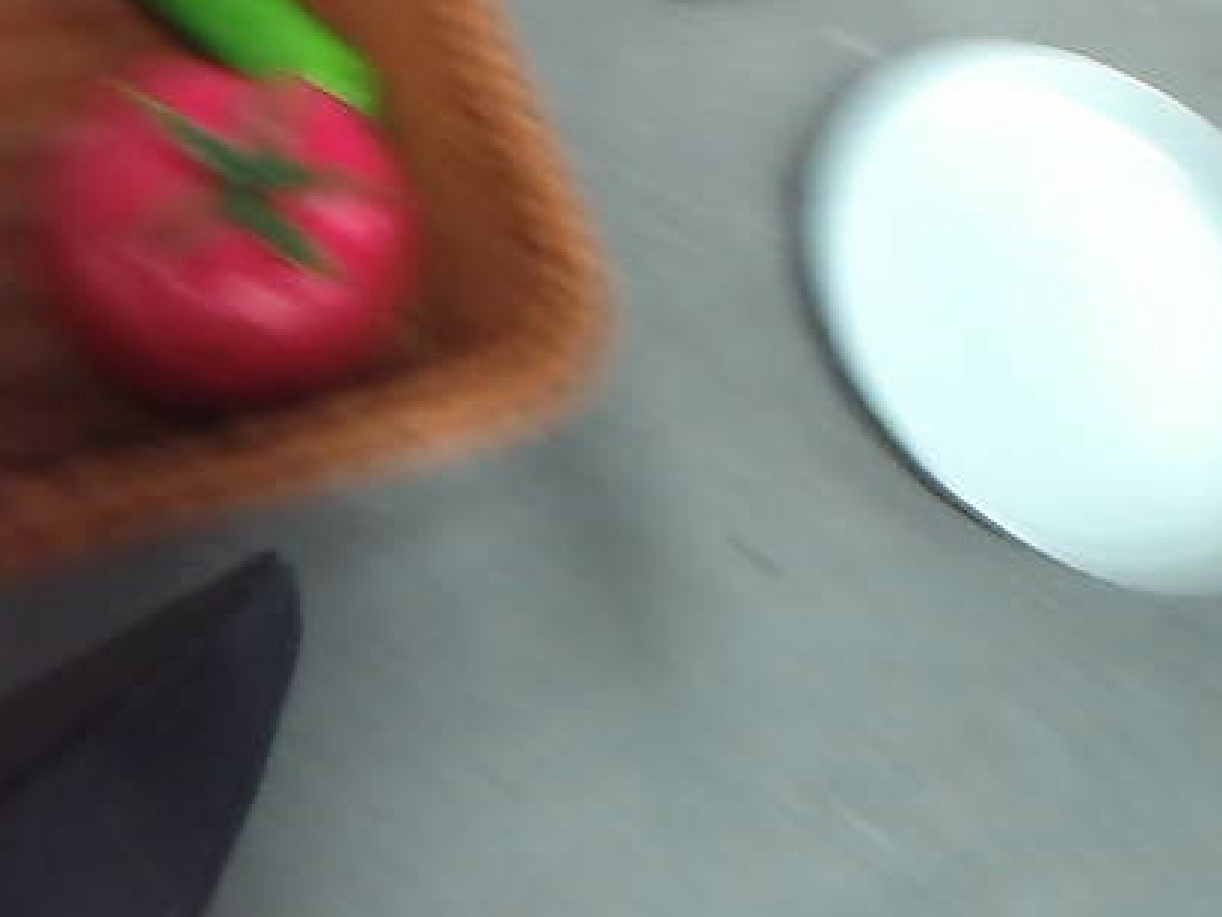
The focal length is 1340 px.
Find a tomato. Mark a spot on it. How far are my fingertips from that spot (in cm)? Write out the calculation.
Where the fingertips would meet: pixel (807, 583), depth ≈ 12.3 cm
Tomato: pixel (223, 229), depth ≈ 29.0 cm
Ahead = object depth − fingertip depth = 29.0 − 12.3 = 16.7 cm
Right of the fingertips ≈ -12.4 cm
Down from the fingertips ≈ -3.6 cm
Total distance = √(ahead² + right² + down²) = √(16.7² + (-12.4)² + (-3.6)²) = 21.1 cm
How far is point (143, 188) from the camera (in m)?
0.29
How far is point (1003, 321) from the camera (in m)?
0.43
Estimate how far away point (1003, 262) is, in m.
0.45
